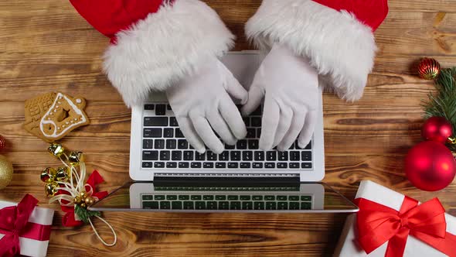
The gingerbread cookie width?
95 millimeters.

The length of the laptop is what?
349 millimeters.

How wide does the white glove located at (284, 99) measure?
102 millimeters.

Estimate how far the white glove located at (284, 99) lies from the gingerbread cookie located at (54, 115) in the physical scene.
374 millimeters.

